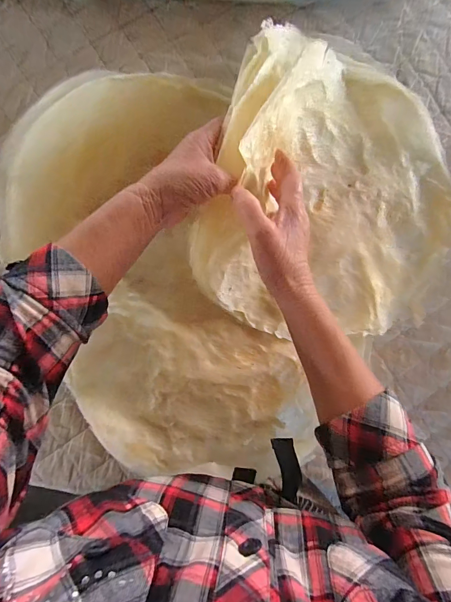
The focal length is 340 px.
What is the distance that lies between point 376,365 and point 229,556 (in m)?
0.316

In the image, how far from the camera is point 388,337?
17.79 inches

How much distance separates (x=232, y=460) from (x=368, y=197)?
1.289 feet

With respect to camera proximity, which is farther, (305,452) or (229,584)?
(305,452)

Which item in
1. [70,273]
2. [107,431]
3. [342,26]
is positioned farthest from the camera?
[342,26]

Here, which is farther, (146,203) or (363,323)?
(363,323)

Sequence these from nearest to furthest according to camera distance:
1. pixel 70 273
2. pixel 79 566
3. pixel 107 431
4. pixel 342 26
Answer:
1. pixel 79 566
2. pixel 70 273
3. pixel 107 431
4. pixel 342 26

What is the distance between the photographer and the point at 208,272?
1.317ft

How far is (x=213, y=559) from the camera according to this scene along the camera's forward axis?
0.203 meters

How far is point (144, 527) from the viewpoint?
22.7 centimetres

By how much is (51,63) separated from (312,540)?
59.8 centimetres

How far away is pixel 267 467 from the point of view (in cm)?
42.3

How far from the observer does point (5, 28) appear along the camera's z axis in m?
0.450

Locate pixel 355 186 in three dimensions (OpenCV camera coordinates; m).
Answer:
(0.180, -0.156, 0.449)

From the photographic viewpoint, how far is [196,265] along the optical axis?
406mm

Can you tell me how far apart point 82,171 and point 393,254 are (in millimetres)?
422

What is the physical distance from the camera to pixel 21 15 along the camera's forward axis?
44.8 centimetres

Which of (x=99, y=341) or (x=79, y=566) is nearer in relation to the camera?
(x=79, y=566)

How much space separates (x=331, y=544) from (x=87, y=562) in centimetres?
15.9

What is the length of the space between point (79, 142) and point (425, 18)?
499mm

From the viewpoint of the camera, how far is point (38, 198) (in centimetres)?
42.4

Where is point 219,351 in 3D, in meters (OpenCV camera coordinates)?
(-0.005, 0.066, 0.438)

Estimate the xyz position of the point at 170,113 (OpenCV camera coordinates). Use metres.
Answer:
(-0.070, -0.245, 0.449)
